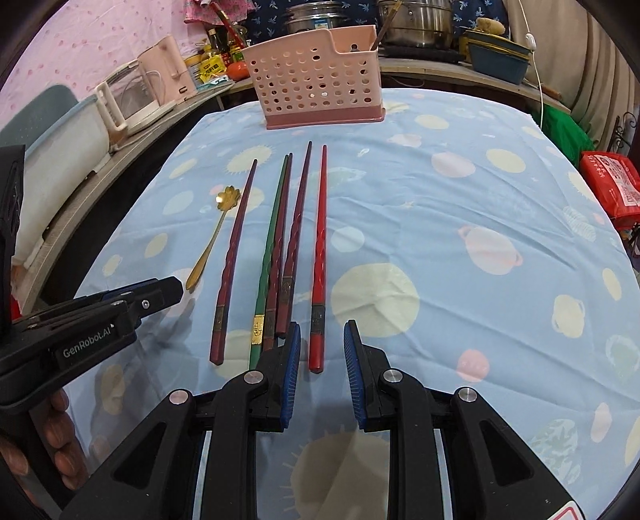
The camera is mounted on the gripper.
Operator: Which lies at the greater depth: pixel [181, 256] or pixel [234, 302]?
Robot: pixel [181, 256]
Operator: If I drew a straight line from pixel [340, 83] to pixel [143, 300], how long would it be in centimeters?
Robot: 32.8
Operator: Pixel [285, 335] vs pixel [340, 83]: is the first one nearer the camera?
Robot: yes
Operator: Need depth of pixel [427, 163] from the camera. [centimeters]
Robot: 21.8
